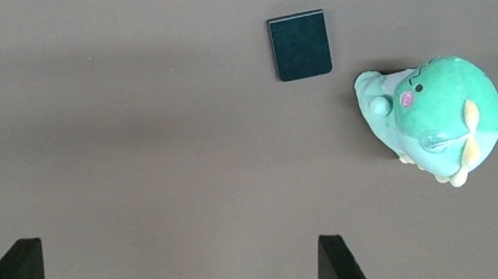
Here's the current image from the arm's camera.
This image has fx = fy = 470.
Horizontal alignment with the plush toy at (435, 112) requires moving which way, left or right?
right
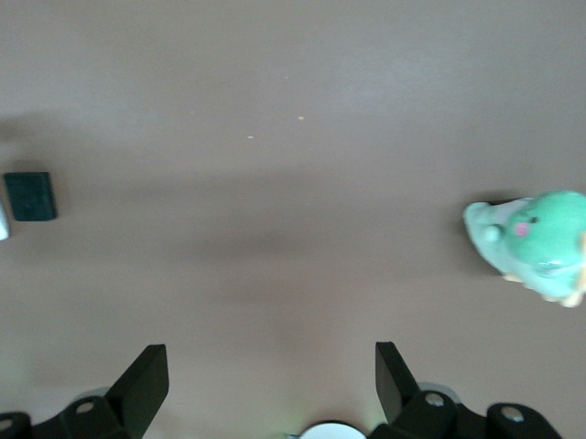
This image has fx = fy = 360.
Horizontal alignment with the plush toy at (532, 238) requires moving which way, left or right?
right
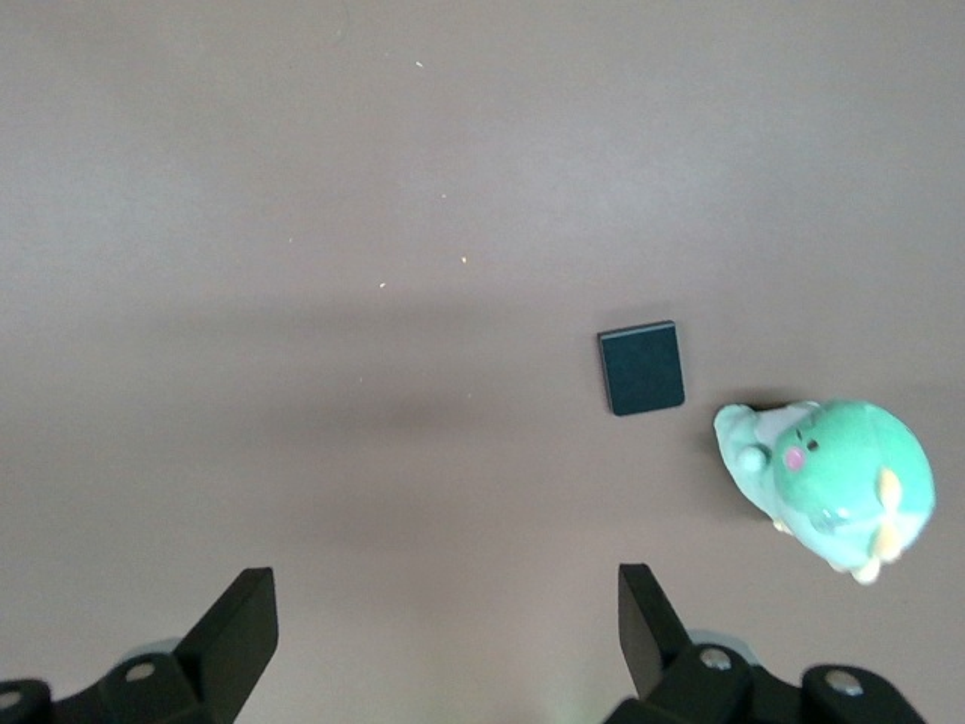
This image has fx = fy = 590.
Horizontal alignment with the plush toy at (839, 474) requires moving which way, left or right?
right
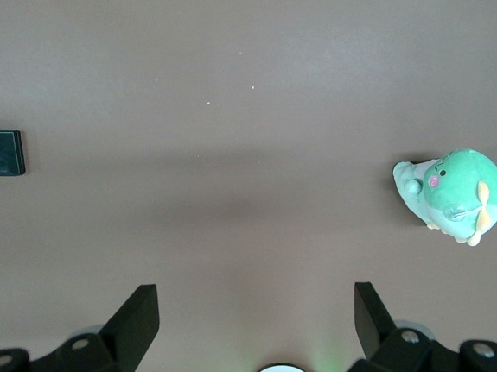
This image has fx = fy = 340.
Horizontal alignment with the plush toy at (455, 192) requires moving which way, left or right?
right
